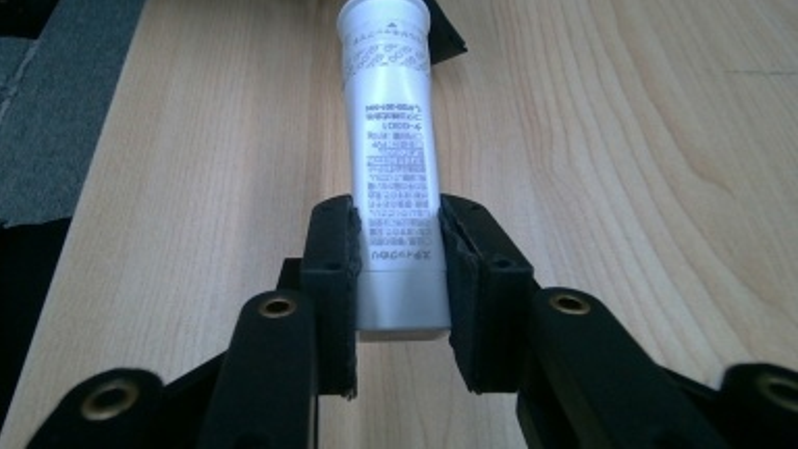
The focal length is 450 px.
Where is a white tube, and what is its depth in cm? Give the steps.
Location: (389, 148)
Opposite edges: (351, 162), (436, 157)
Span in the image = √((436 - 351)² + (162 - 157)²) = 85 px
True span ≈ 1.7 cm
Depth = focal length · true span / span in the image = 450 · 1.7 / 85 = 9.0 cm
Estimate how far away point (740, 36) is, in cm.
23.6
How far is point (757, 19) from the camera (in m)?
0.244
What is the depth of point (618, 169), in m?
0.188
